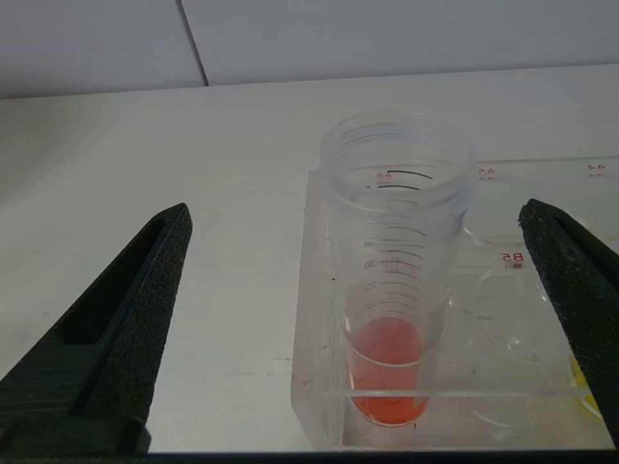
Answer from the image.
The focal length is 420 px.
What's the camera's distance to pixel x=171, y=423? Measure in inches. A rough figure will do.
7 in, roughly.
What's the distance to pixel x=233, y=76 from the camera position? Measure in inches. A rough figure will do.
Estimated at 13 in.
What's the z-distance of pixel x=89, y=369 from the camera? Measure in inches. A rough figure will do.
The depth is 3 in.
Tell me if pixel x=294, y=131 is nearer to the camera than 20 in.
Yep
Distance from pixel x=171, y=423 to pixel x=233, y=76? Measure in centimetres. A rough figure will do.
The distance is about 25 cm.
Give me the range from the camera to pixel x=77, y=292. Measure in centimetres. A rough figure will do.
It's about 22 cm away.
